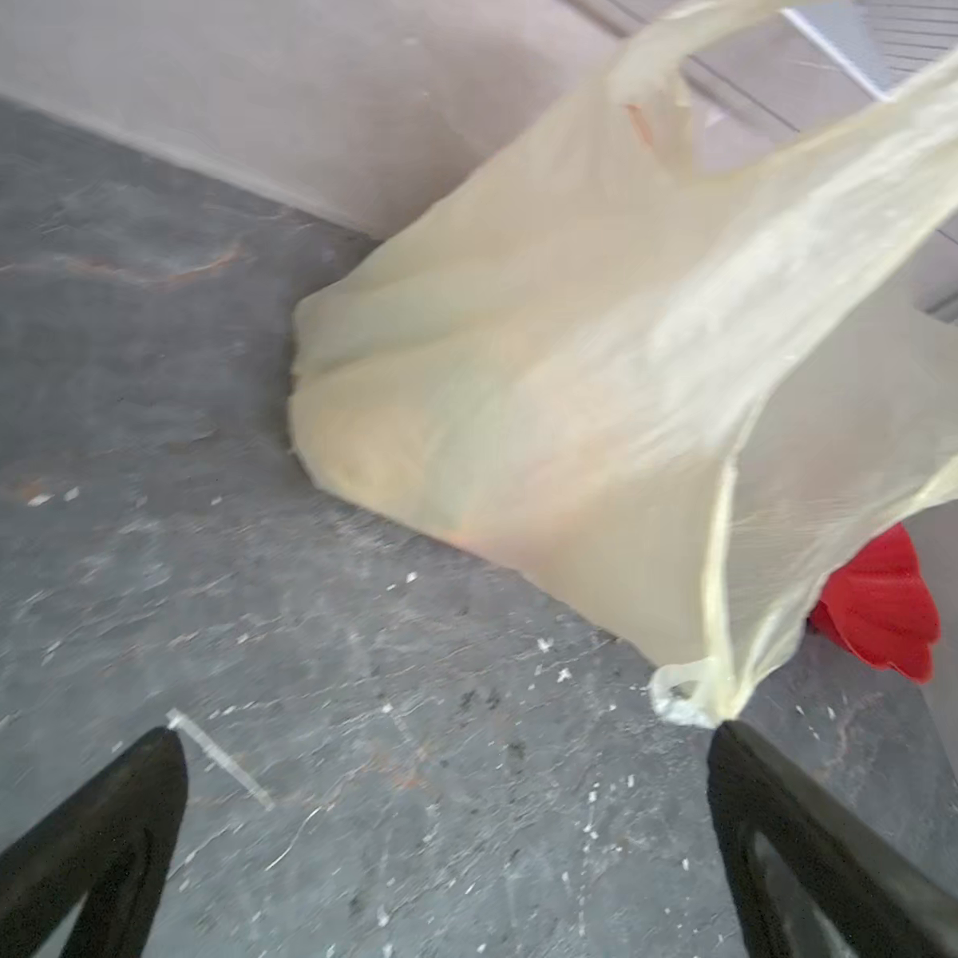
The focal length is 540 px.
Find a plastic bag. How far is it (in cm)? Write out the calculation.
Location: (627, 377)
Opposite edges: (600, 72), (919, 509)
Size in the image = √((919 − 600)² + (509 − 72)²) = 541 px
Physical size ≈ 19.7 cm
Depth = focal length × physical size ÷ size in the image = 540 × 19.7 ÷ 541 = 19.7 cm
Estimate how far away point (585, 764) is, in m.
0.371
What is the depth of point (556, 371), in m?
0.221
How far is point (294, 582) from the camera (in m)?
0.333
